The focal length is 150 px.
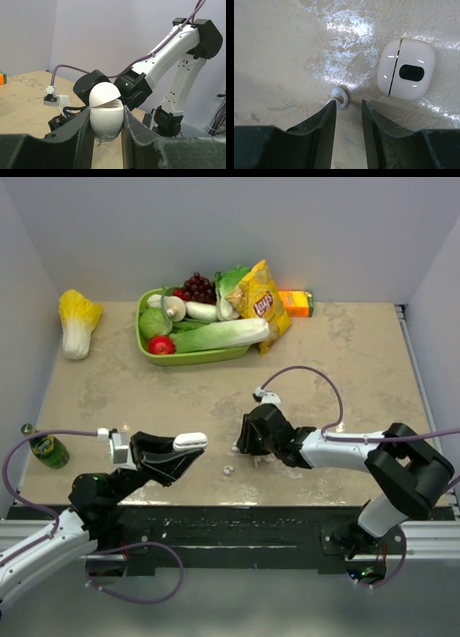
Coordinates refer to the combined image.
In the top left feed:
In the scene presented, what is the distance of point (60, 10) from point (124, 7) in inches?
15.74

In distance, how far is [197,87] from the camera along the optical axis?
711 mm

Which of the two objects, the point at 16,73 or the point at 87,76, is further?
the point at 16,73

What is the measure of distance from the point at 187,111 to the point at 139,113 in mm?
256

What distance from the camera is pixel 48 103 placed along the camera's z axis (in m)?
0.333

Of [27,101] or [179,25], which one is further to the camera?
[27,101]

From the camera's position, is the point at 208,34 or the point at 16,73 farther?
the point at 16,73

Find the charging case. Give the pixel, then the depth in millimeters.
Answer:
(106, 124), 109 millimeters

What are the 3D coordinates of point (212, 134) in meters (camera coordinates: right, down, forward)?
(0.494, 0.250, 0.703)

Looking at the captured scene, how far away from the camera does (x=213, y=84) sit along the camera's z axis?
68.4 centimetres

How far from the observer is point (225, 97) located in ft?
2.190

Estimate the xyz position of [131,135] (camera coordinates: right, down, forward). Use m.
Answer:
(0.009, 0.026, 0.074)

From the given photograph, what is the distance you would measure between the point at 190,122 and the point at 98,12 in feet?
2.560

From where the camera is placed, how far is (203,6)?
62.6cm

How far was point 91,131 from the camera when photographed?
4.39 inches

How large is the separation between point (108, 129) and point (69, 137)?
48 millimetres

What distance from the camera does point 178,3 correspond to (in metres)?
0.658

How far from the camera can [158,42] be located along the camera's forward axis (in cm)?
72.6
